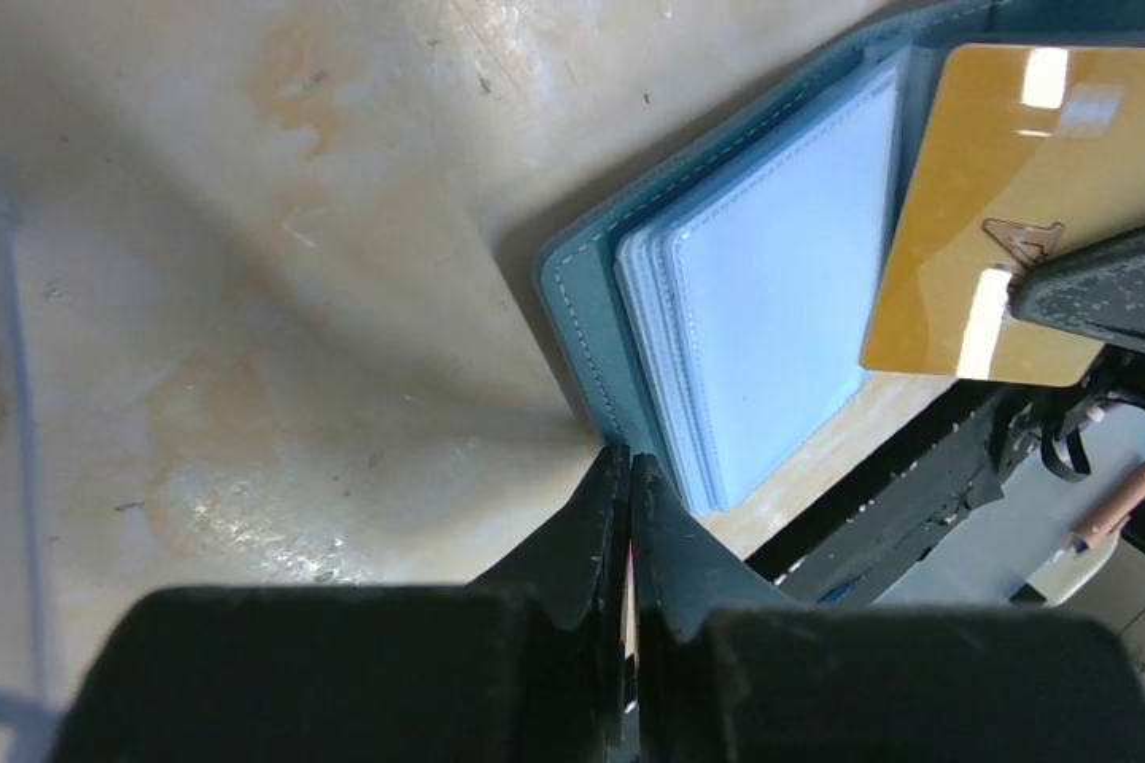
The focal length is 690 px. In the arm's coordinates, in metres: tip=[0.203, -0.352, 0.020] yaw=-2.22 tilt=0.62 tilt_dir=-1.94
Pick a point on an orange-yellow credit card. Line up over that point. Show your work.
Orange-yellow credit card: pixel (1085, 139)
Spot straight below the gripper: (603, 445)
Gap right in the picture: about 0.086 m
Gap up in the picture: about 0.064 m
Picture right, in the arm's axes = (cos(yaw), sin(yaw)) = (cos(-2.22), sin(-2.22)) = (-0.605, -0.797)
Picture up, in the arm's axes = (-sin(yaw), cos(yaw)) = (0.797, -0.605)
Move = gap right * picture right + gap up * picture up = 0.086 * (-0.605, -0.797) + 0.064 * (0.797, -0.605) = (-0.001, -0.107) m
Goal = tip + move = (0.203, -0.352) + (-0.001, -0.107) = (0.202, -0.459) m
Length of the move = sqrt((-0.001)^2 + (-0.107)^2) = 0.107 m
Lined up already (within 0.02 m)? 0.107 >= 0.02, so no
